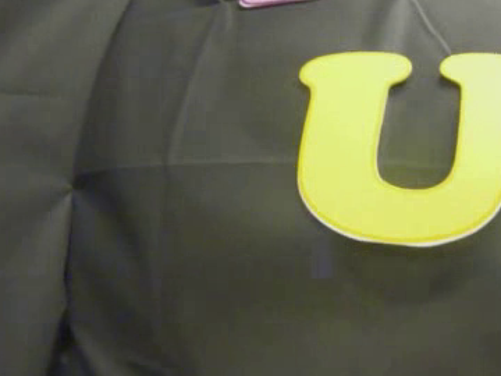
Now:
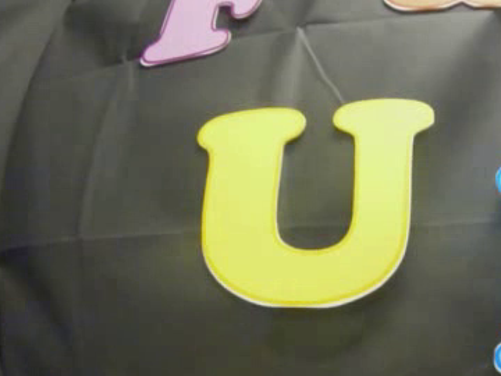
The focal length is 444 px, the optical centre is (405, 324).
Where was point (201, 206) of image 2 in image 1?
[299, 138]
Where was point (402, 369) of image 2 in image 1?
[486, 320]
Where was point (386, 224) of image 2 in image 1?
[488, 171]
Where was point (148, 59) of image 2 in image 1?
[247, 0]
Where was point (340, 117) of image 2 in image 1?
[447, 66]
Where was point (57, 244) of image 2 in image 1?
[140, 171]
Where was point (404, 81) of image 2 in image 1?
out of view
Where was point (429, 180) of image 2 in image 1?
out of view
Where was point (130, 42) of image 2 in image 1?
out of view
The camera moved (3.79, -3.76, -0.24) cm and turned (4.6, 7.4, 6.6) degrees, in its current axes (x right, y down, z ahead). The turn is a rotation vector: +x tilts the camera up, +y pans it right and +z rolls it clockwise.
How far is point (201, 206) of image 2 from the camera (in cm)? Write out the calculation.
In image 1: (299, 138)
Lens distortion: too large to triangulate
Depth by eye ≈ 62.4 cm
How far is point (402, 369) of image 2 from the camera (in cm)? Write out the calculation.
In image 1: (486, 320)
Lens distortion: too large to triangulate
Depth by eye ≈ 62.2 cm
